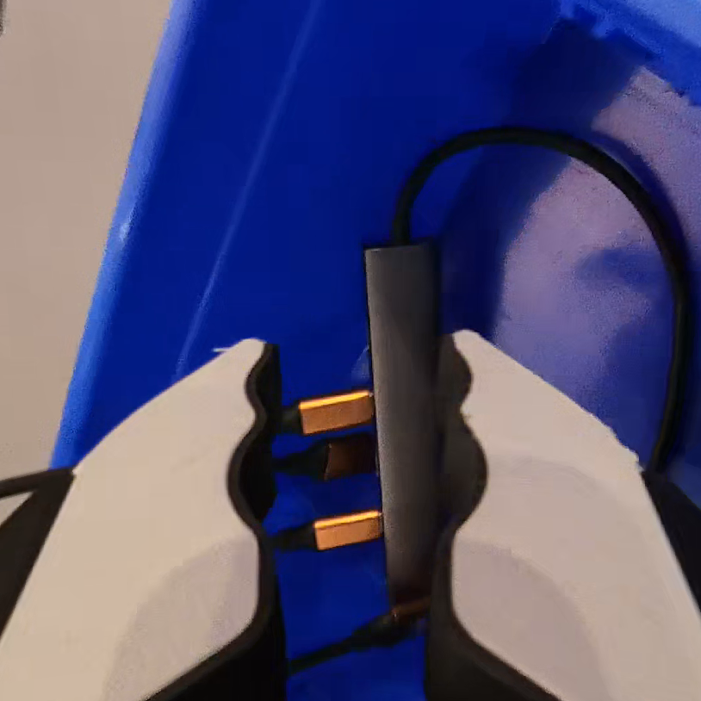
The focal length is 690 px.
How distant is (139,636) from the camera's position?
0.069m

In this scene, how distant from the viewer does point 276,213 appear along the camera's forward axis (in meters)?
0.161

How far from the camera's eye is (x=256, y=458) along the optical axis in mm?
98

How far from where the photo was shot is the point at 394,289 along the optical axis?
18.6 cm

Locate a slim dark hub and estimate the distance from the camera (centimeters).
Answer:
(403, 424), 19.8 centimeters

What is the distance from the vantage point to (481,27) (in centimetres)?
16.0

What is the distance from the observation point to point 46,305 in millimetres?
372

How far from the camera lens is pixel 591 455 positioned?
0.308 ft

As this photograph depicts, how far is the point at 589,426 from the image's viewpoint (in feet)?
0.327
